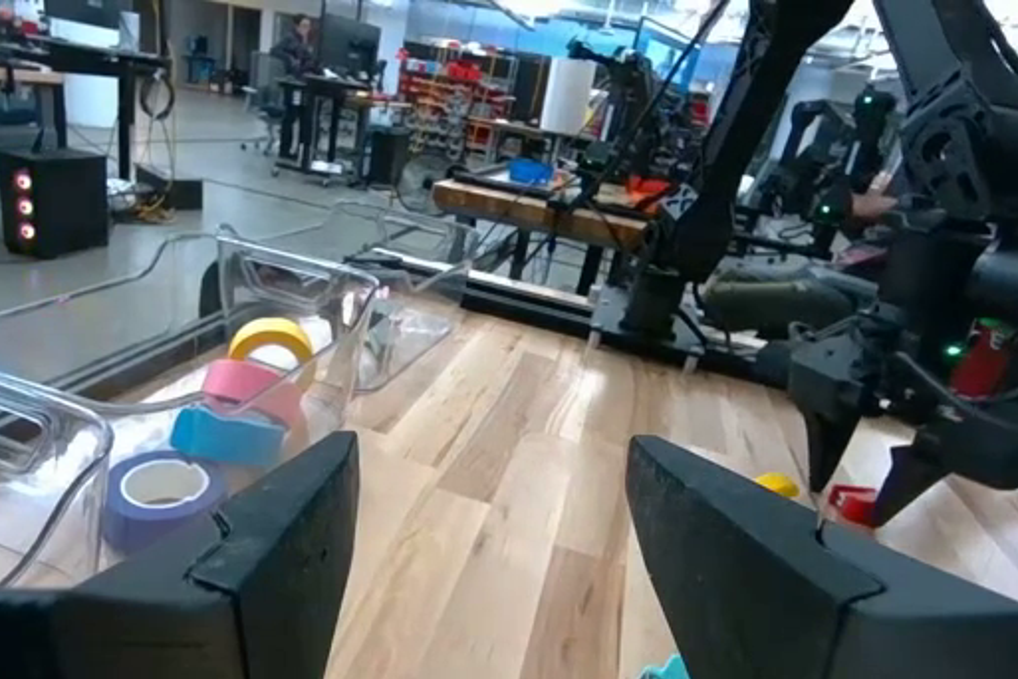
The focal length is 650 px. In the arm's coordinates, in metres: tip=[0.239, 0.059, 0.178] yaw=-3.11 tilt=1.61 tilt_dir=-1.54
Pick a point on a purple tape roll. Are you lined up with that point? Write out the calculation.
Purple tape roll: at (163, 489)
Going straight down, the gripper lands: below the image
Gap right in the image ≈ -0.133 m
Gap up in the image ≈ 0.196 m
Image right, in the arm's axes = (cos(yaw), sin(yaw)) = (cos(-3.11), sin(-3.11)) = (-1.000, -0.032)
Image up, in the arm's axes = (-sin(yaw), cos(yaw)) = (0.032, -1.000)
Move = gap right × image right + gap up × image up = -0.133 × (-1.000, -0.032) + 0.196 × (0.032, -1.000) = (0.139, -0.192) m
New position = tip + move = (0.239, 0.059) + (0.139, -0.192) = (0.378, -0.133) m
Distance to move = √(0.139² + (-0.192)²) = 0.237 m
Lined up (within 0.02 m)? 0.237 ≥ 0.02, so no
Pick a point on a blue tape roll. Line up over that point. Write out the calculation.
Blue tape roll: at (239, 439)
Going straight down, the gripper lands: below the image
Gap right in the image ≈ -0.106 m
Gap up in the image ≈ 0.236 m
Image right, in the arm's axes = (cos(yaw), sin(yaw)) = (cos(-3.11), sin(-3.11)) = (-1.000, -0.032)
Image up, in the arm's axes = (-sin(yaw), cos(yaw)) = (0.032, -1.000)
Move = gap right × image right + gap up × image up = -0.106 × (-1.000, -0.032) + 0.236 × (0.032, -1.000) = (0.114, -0.233) m
New position = tip + move = (0.239, 0.059) + (0.114, -0.233) = (0.353, -0.174) m
Distance to move = √(0.114² + (-0.233)²) = 0.259 m
Lined up before moving (within 0.02 m)? 0.259 ≥ 0.02, so no
